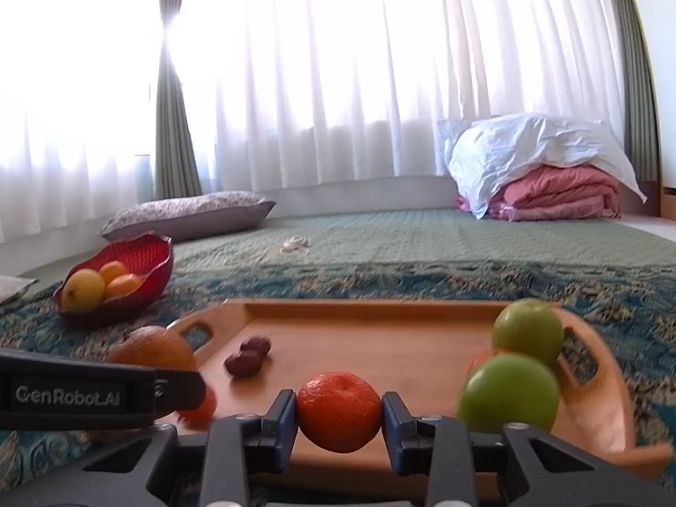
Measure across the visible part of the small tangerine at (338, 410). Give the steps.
Real size ≈ 3.0 cm
Opposite edges: (338, 371), (338, 453)
Size in the image = 453 - 371 = 82 px
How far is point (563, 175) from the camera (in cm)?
115.9
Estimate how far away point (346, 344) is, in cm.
36.0
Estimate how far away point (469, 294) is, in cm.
48.9
